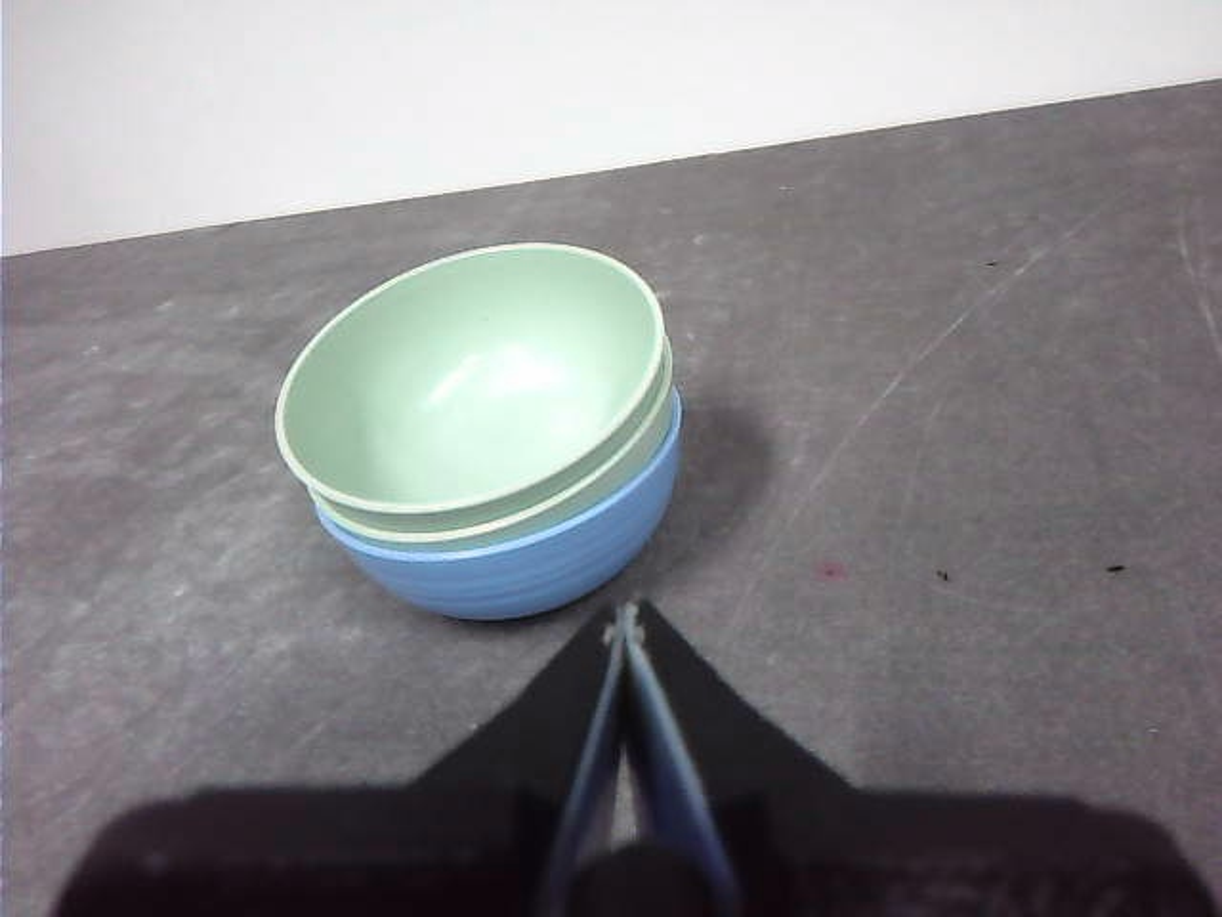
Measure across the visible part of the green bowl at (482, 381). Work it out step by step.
Physical size ≈ 13.0 cm
Opposite edges: (280, 451), (661, 324)
Size in the image = √((661 - 280)² + (451 - 324)²) = 402 px
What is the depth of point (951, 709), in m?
0.25
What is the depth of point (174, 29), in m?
0.71
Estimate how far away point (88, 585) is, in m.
0.38
